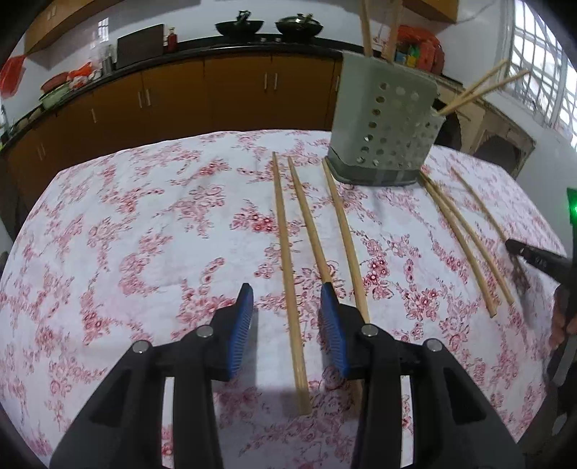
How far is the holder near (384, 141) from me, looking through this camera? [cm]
20.5
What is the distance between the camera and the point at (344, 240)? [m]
0.186
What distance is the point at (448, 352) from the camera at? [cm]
6.0
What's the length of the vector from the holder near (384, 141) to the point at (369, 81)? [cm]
7.0
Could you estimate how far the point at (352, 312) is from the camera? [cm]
9.4
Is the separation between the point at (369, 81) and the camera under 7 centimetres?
no
